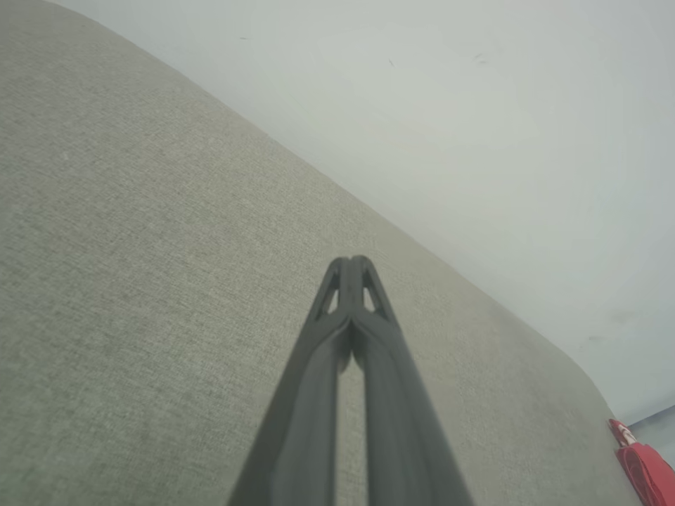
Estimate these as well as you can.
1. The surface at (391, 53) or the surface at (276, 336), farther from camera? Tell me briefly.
That's the surface at (391, 53).
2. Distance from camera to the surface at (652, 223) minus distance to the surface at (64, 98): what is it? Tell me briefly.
by 38.9 cm
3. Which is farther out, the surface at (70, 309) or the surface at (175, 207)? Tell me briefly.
The surface at (175, 207) sits farther back.
